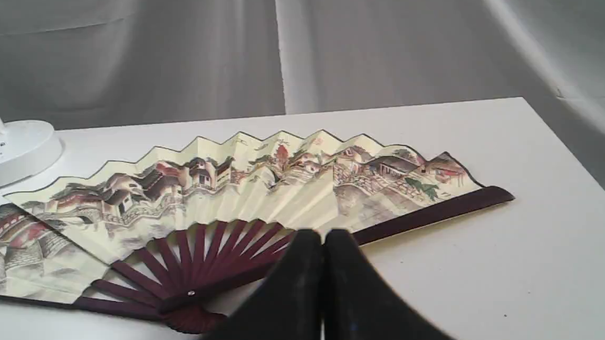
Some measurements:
Operator: Where along the depth axis is pixel column 120, row 19, counting from the camera, in cm? Number only.
Robot: 135.1
Operator: Assess if pixel column 198, row 238 is at a larger distance from the camera than pixel column 223, row 34. Answer yes or no.
Robot: no
Operator: Work out whether pixel column 429, row 204 or pixel column 151, row 330 is the more distant one.
Robot: pixel column 429, row 204
Operator: Can you tell me whether pixel column 396, row 55 or pixel column 186, row 261 is closer to the camera?
Robot: pixel column 186, row 261
Operator: Could you work out the distance between pixel column 151, row 330 and pixel column 120, row 19, in cm? Number only.
Robot: 118.8
